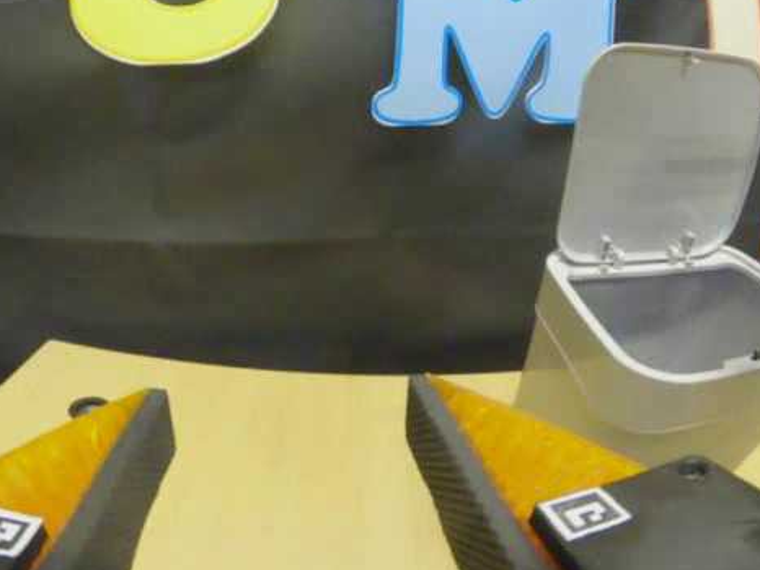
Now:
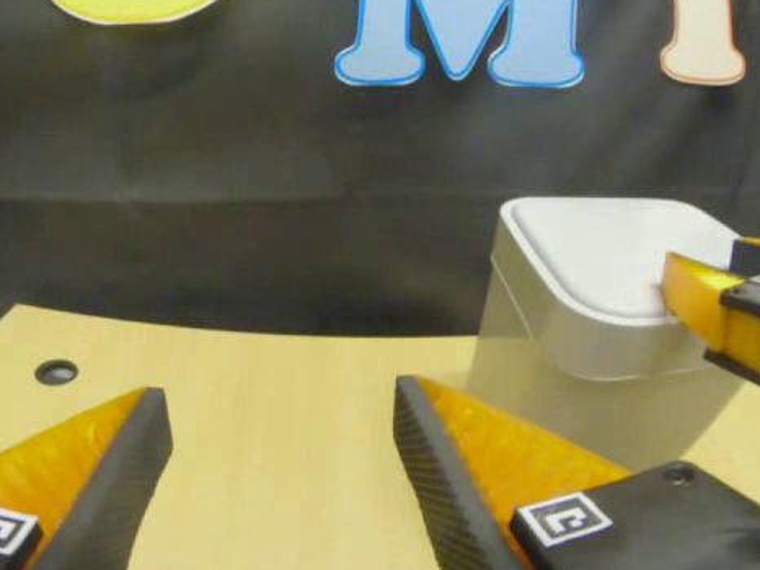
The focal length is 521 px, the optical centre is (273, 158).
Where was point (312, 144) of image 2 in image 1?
[350, 185]
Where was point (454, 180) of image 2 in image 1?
[493, 220]
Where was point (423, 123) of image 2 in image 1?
[460, 163]
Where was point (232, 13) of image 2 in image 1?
[267, 53]
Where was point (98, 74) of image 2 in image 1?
[131, 112]
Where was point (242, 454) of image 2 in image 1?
[277, 496]
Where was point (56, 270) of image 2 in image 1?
[90, 308]
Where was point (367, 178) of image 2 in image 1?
[405, 219]
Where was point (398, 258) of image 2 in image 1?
[435, 298]
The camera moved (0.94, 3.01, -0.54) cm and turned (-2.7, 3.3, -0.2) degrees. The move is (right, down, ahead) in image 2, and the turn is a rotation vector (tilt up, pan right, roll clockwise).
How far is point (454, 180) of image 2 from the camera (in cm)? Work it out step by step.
Match in image 1: (493, 220)
Lens distortion: too large to triangulate
Estimated depth ≈ 69.1 cm
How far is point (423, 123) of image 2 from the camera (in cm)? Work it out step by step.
Match in image 1: (460, 163)
Lens distortion: too large to triangulate
Estimated depth ≈ 67.3 cm
